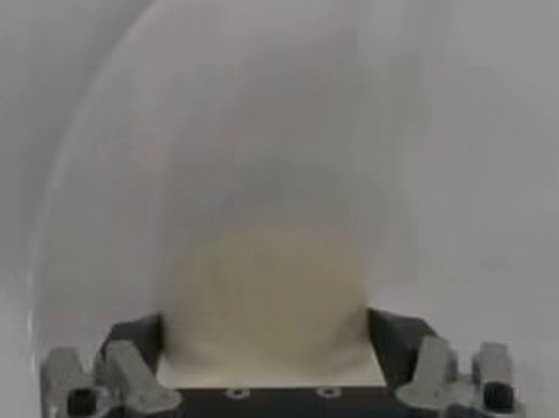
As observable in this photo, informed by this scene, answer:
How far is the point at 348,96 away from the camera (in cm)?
24.3

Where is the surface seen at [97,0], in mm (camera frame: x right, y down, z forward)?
(-66, -75, 222)

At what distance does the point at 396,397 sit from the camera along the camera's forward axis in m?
0.165

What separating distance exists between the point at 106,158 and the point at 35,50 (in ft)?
0.159

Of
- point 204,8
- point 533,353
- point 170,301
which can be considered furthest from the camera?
point 533,353

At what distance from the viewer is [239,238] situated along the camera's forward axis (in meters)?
0.232

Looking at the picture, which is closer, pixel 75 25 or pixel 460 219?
pixel 75 25

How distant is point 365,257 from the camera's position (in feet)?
0.834

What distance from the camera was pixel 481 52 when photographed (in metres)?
0.252

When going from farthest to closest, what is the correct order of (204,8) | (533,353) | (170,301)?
(533,353), (170,301), (204,8)

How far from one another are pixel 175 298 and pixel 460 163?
0.125m

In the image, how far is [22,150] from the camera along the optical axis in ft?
0.723

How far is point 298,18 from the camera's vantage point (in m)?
0.228

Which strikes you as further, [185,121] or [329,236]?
[329,236]

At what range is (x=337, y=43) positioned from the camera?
0.776 feet

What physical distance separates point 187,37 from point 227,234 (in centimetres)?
7.3

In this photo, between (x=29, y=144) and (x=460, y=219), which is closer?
(x=29, y=144)

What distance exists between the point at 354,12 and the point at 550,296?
0.147 meters

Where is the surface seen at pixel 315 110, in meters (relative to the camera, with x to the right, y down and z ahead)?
(0.013, -0.038, 0.240)

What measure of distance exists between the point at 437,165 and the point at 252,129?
0.254 ft

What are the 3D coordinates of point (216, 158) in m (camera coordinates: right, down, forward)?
(-0.024, -0.019, 0.231)

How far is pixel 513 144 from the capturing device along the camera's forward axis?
264mm

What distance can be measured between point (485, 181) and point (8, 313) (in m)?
0.192
